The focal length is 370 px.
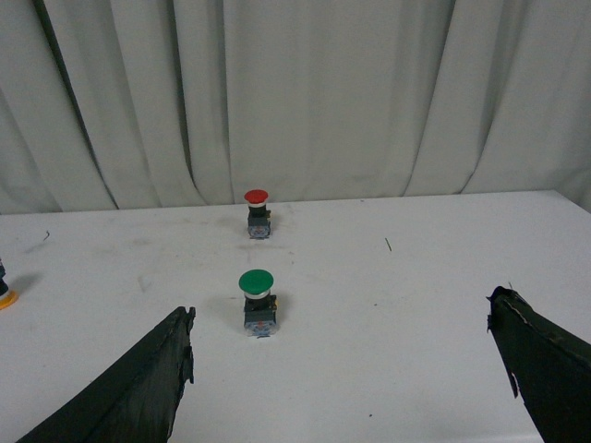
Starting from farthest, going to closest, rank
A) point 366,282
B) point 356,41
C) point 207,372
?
point 356,41 → point 366,282 → point 207,372

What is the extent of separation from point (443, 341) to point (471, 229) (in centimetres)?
26.9

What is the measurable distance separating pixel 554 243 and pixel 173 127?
2.128 ft

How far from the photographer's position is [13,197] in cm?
69.5

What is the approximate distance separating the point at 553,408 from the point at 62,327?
20.75 inches

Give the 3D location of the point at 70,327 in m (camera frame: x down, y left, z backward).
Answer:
(0.128, 0.285, -0.461)

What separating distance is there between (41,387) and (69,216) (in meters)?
0.402

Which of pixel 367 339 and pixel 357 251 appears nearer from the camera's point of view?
pixel 367 339

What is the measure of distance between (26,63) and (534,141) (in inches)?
33.55

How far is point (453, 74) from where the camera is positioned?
1.900ft

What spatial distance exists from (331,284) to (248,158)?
28.2 cm

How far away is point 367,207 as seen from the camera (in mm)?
696

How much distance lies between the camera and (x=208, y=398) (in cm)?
37.2

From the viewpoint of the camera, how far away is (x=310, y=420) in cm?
34.9

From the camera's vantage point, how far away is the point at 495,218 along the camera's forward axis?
651 millimetres

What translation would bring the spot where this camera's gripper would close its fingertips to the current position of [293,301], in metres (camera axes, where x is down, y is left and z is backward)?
(0.077, 0.012, -0.387)

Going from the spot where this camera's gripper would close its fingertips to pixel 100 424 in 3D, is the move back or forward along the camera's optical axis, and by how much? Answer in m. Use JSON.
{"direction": "back", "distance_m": 0.038}

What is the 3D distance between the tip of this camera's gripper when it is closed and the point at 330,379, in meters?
0.319

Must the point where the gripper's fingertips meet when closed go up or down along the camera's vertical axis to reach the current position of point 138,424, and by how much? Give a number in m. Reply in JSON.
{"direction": "down", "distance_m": 0.018}

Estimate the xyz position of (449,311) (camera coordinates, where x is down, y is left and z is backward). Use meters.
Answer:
(0.109, -0.194, -0.465)

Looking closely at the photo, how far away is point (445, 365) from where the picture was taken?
0.396 m

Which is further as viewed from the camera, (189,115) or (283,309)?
(189,115)

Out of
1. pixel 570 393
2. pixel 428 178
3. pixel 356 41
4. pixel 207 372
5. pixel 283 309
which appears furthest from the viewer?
pixel 428 178

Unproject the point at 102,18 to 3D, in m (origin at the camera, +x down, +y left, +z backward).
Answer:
(-0.303, 0.282, -0.531)

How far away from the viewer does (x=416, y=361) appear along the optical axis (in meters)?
0.402

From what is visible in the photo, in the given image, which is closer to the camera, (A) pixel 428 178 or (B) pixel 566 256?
(B) pixel 566 256

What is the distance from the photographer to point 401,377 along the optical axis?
1.262 feet
